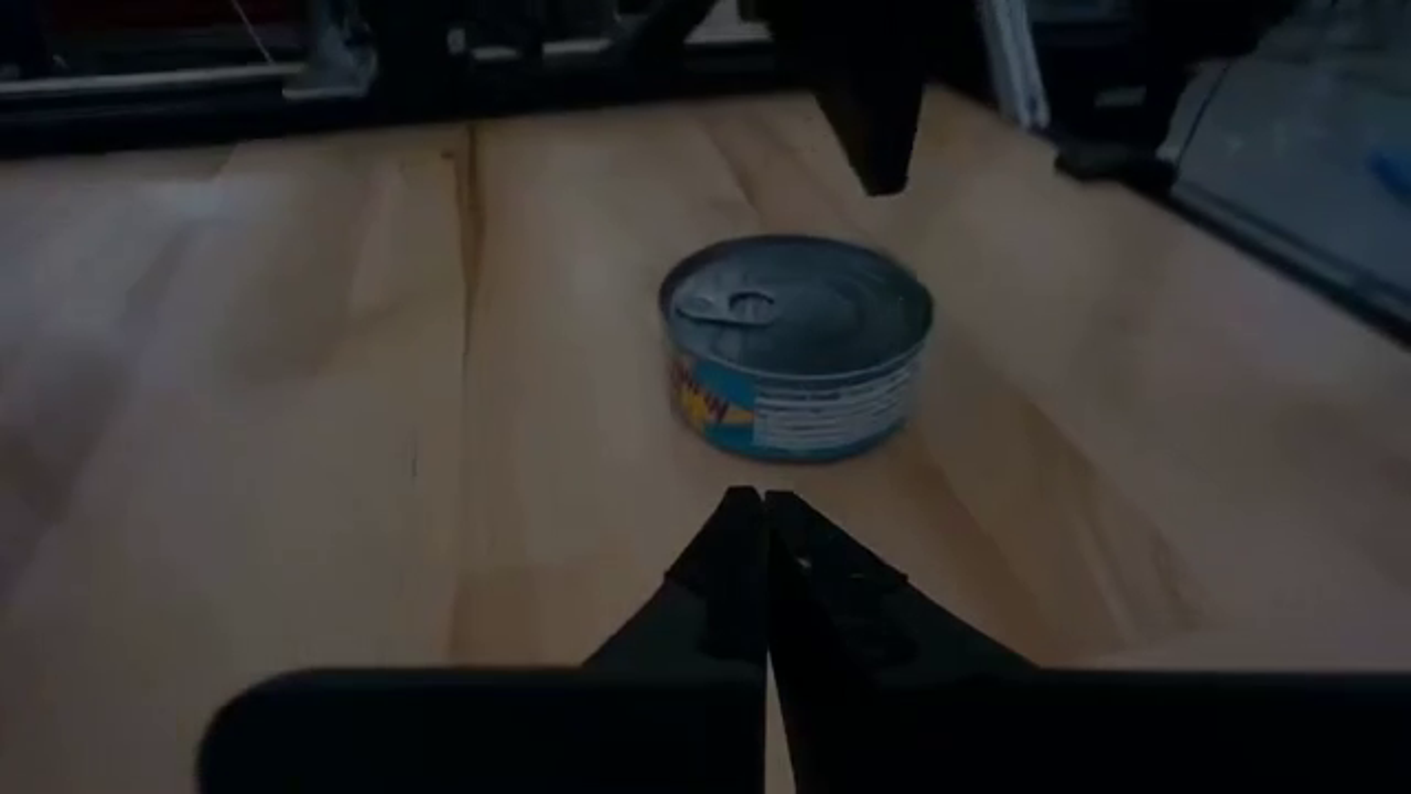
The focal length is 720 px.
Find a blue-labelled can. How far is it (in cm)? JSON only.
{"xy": [796, 312], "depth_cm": 21.8}
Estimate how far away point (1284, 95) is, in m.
2.901
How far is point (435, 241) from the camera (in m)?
0.327
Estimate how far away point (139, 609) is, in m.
0.175
